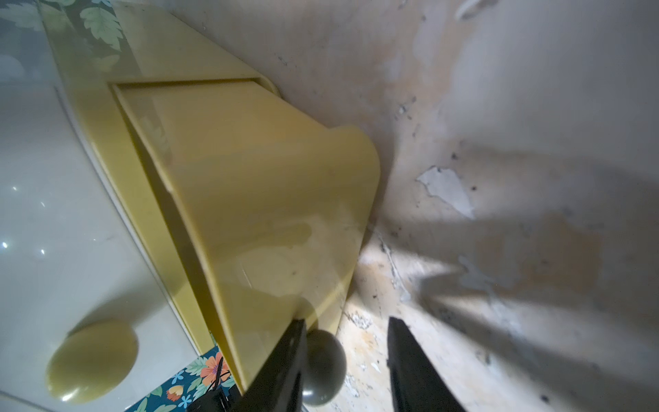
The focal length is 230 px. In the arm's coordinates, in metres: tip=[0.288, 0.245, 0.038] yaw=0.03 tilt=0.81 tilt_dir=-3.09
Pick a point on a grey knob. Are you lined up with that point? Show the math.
Grey knob: pixel (322, 367)
Spot straight below the gripper: (384, 291)
Offset right in the picture ~ -0.001 m
Offset up in the picture ~ -0.014 m
Picture right, in the arm's axes = (cos(yaw), sin(yaw)) = (cos(0.03), sin(0.03)) = (1.000, 0.030)
Picture up, in the arm's axes = (-sin(yaw), cos(yaw)) = (-0.030, 1.000)
Move = offset right * picture right + offset up * picture up = -0.001 * (1.000, 0.030) + (-0.014) * (-0.030, 1.000) = (-0.001, -0.014) m
New position = tip + move = (0.288, 0.245) + (-0.001, -0.014) = (0.287, 0.231) m
Length of the move = sqrt((-0.001)**2 + (-0.014)**2) = 0.014 m
Lined up (within 0.02 m)? 0.014 < 0.02, so yes
